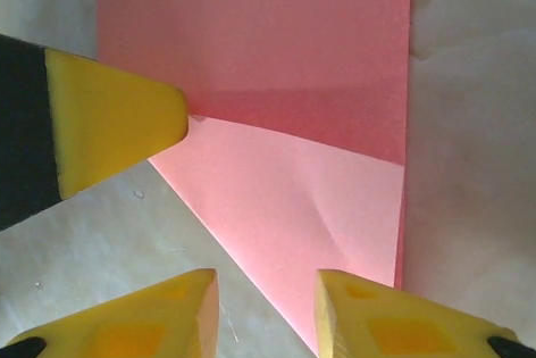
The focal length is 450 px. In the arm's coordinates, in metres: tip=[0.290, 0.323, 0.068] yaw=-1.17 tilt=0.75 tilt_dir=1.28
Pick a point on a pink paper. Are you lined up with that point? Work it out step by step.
Pink paper: pixel (303, 206)
Going straight down, the gripper lands at: (372, 235)
Gap right in the picture: about -0.024 m
Gap up in the picture: about 0.007 m
Picture right, in the arm's axes = (cos(yaw), sin(yaw)) = (cos(-1.17), sin(-1.17)) = (0.390, -0.921)
Picture up, in the arm's axes = (-sin(yaw), cos(yaw)) = (0.921, 0.390)
Move = gap right * picture right + gap up * picture up = -0.024 * (0.390, -0.921) + 0.007 * (0.921, 0.390) = (-0.003, 0.025) m
Target = tip + move = (0.290, 0.323) + (-0.003, 0.025) = (0.287, 0.348) m
Distance to move = sqrt((-0.003)^2 + 0.025^2) = 0.025 m
Lined up (within 0.02 m)? 0.025 >= 0.02, so no
